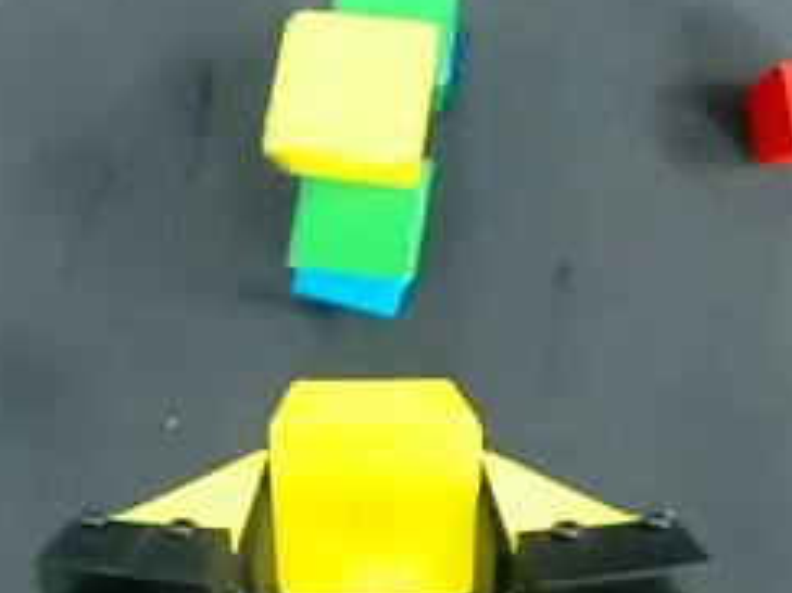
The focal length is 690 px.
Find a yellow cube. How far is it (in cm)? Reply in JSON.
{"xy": [353, 89], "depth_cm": 14.0}
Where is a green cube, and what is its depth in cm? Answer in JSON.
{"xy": [353, 229], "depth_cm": 16.5}
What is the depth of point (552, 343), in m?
0.214
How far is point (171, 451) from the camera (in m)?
0.218
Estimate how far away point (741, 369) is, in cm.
20.8
